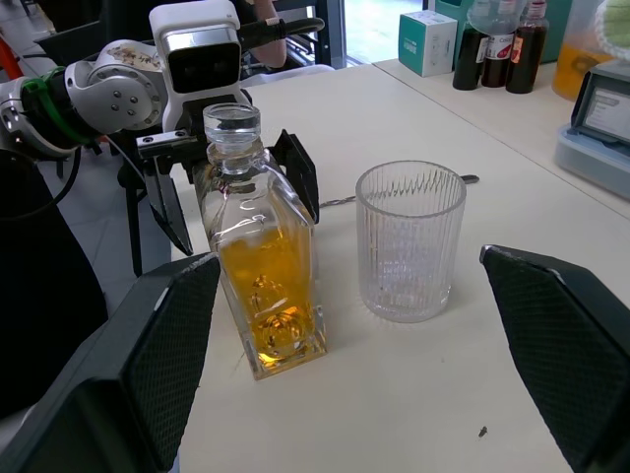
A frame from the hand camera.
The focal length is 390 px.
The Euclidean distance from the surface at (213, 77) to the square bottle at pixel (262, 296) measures 127mm.
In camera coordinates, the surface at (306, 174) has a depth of 250mm.
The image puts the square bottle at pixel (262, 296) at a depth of 213mm.
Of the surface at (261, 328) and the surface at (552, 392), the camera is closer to the surface at (552, 392).
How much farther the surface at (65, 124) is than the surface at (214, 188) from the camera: 103mm.
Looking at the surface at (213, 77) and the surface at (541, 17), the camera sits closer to the surface at (213, 77).
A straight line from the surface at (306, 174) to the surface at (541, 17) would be 486mm long.
